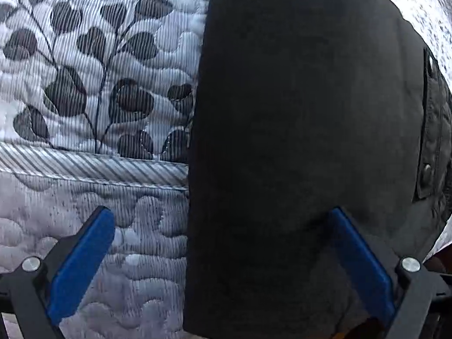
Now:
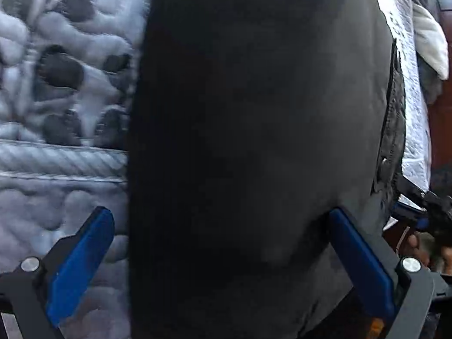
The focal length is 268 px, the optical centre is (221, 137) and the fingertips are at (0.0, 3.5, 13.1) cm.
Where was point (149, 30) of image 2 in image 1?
[202, 64]
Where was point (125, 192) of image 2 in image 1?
[187, 198]
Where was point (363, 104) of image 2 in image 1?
[391, 112]
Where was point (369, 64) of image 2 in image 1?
[396, 73]
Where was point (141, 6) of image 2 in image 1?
[196, 43]
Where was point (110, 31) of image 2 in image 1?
[172, 65]
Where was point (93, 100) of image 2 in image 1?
[161, 122]
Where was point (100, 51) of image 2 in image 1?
[164, 82]
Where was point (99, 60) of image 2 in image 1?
[164, 89]
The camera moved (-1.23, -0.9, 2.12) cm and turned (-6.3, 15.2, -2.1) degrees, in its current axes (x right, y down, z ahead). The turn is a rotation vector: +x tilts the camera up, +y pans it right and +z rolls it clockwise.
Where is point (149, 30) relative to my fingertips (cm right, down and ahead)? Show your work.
Match in image 1: (202, 64)
Lens distortion: too large to triangulate
Depth by eye ≈ 11.1 cm
Right of the camera ≈ -3.3 cm
Down from the camera ≈ -4.8 cm
From the fingertips = (right, down, depth) − fingertips = (-3.3, -4.8, 11.1) − (0.0, 3.5, 13.1) = (-3.3, -8.3, -2.0) cm
Between the fingers? no
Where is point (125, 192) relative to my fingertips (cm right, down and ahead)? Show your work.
Match in image 1: (187, 198)
Lens distortion: small
With the camera's turn undone = (187, 198) rotated by (6.3, -15.2, 2.1) degrees = (110, 168)
Shift in y = 168 − 192 = -24 px
Pixels from centre = 168 − 137 = 31 px
Depth = (focal length × move down − pixels from centre × move ahead) / shift = (268 × (-0.9) − 31 × 2.12) / (-24) = (-241.2 − 65.72) / (-24) = -306.92 / (-24) = 12.8 cm
Right of the camera ≈ -4.9 cm
Down from the camera ≈ 2.8 cm
From the fingertips = (right, down, depth) − fingertips = (-4.9, 2.8, 12.8) − (0.0, 3.5, 13.1) = (-4.9, -0.7, -0.3) cm
Between the fingers? maybe
